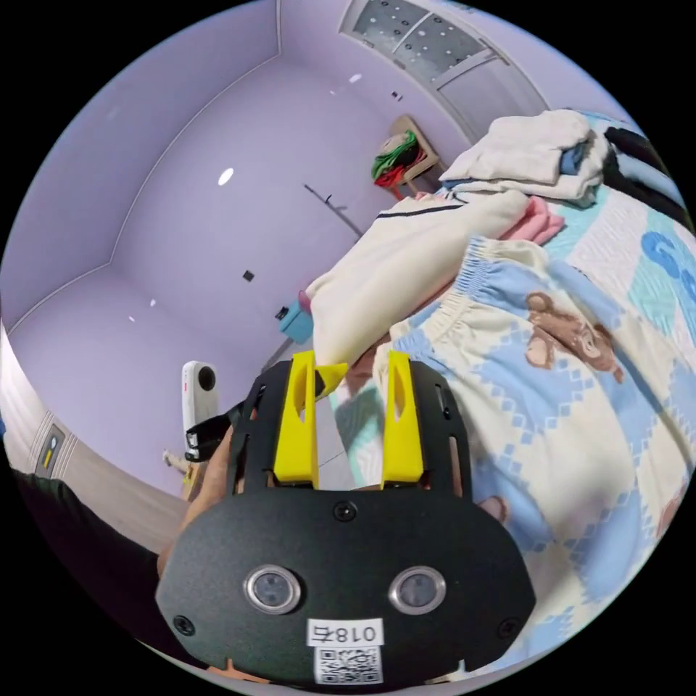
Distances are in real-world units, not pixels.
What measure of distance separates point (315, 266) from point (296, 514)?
239.8cm

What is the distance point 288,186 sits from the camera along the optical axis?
5.409 feet

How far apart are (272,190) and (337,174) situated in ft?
2.272

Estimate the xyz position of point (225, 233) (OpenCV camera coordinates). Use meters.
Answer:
(-1.352, -1.336, 1.763)

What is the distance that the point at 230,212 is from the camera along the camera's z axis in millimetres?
1654

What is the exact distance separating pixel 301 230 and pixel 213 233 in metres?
0.995

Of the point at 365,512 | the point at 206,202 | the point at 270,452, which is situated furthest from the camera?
the point at 206,202

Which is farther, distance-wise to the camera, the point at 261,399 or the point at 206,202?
the point at 206,202

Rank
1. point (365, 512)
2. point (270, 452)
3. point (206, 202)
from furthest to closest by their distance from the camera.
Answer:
point (206, 202), point (270, 452), point (365, 512)

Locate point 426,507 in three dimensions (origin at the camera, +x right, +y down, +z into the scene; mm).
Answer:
(21, 41, 44)

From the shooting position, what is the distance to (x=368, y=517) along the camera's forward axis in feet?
0.142

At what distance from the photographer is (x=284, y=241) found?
196.8 cm

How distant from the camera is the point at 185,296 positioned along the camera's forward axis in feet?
6.628

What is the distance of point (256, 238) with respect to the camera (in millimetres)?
1884

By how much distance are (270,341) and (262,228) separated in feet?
4.526

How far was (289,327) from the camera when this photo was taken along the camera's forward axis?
2.097 meters

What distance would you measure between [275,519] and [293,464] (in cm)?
2.1

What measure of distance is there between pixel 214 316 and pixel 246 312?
0.446 m

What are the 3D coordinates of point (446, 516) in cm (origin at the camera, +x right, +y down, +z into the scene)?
(2.6, 4.3, 4.2)

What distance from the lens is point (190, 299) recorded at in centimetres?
205.3

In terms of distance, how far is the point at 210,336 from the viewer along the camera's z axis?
2.375 meters

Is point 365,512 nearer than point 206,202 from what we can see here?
Yes
